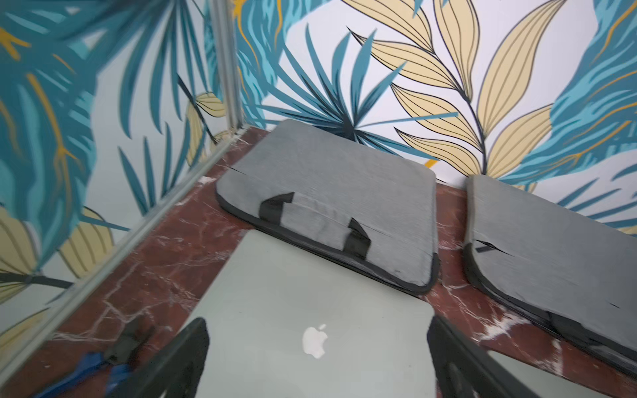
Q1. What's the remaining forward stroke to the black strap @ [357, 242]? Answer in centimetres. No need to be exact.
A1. approximately 22 centimetres

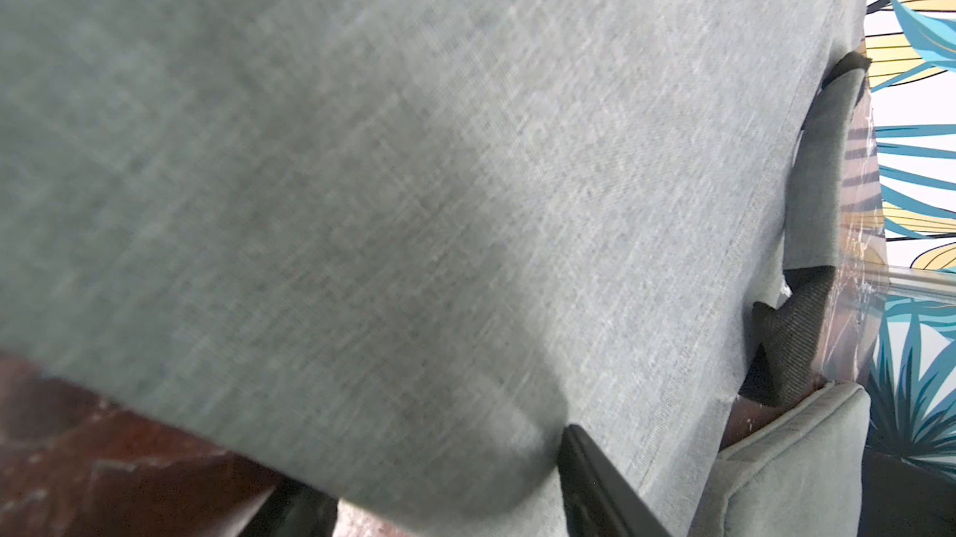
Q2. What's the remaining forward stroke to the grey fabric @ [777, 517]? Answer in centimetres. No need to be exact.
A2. approximately 7 centimetres

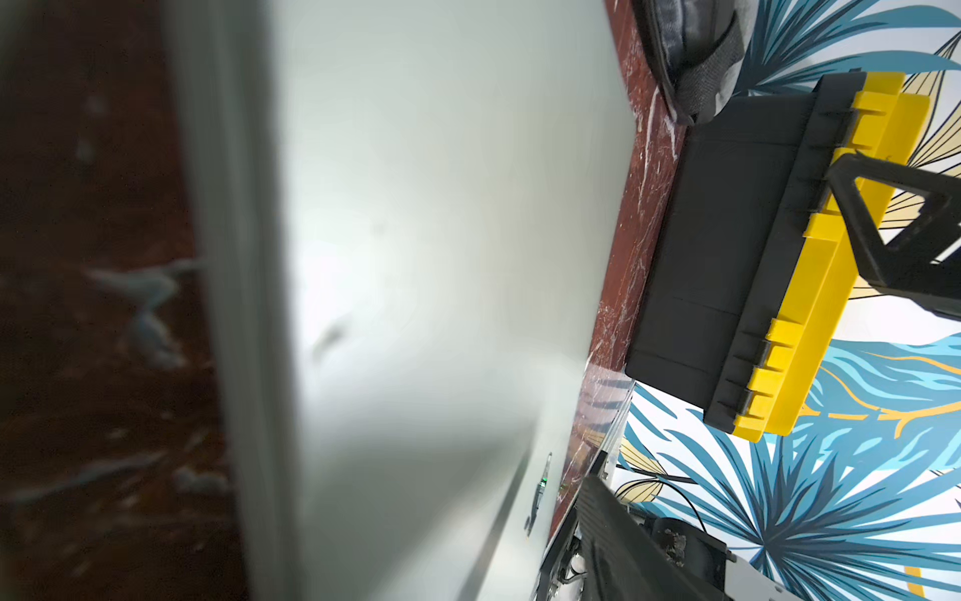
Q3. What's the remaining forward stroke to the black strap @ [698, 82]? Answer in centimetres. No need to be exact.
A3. approximately 17 centimetres

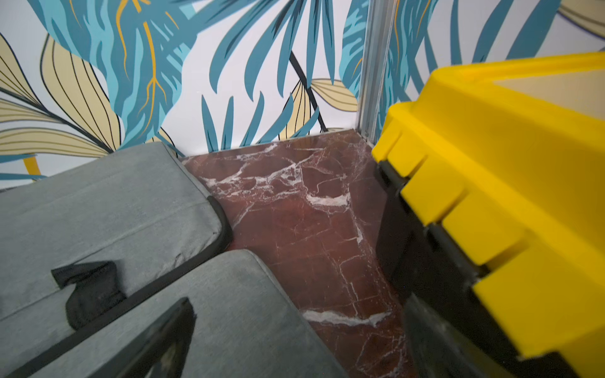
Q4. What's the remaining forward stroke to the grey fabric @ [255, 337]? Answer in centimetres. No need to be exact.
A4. approximately 3 centimetres

